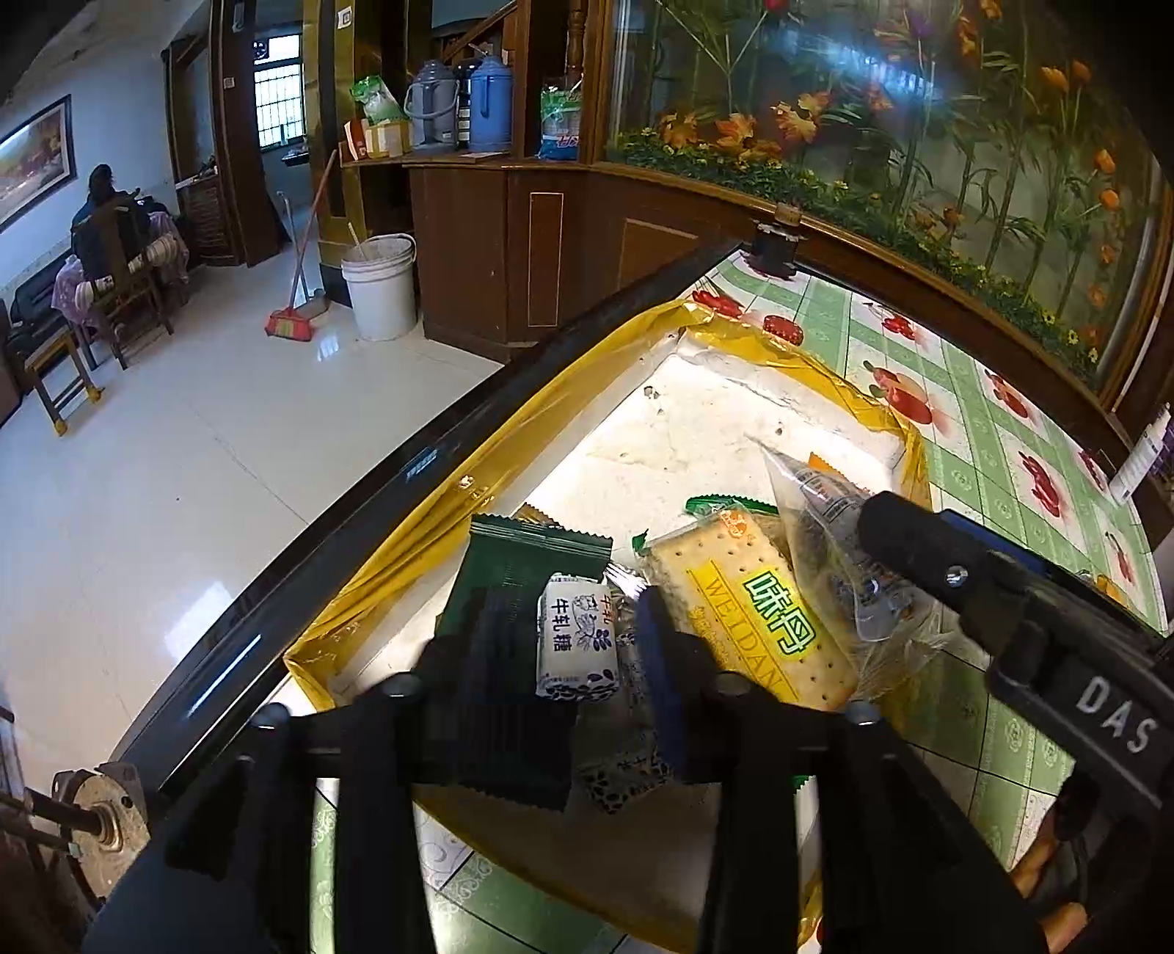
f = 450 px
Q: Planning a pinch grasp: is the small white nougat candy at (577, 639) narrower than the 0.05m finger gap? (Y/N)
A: Y
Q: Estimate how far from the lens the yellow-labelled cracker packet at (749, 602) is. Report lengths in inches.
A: About 5.5in
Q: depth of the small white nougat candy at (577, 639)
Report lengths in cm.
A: About 11.8cm
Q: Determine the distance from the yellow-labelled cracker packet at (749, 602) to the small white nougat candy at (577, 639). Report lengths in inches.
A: About 2.5in
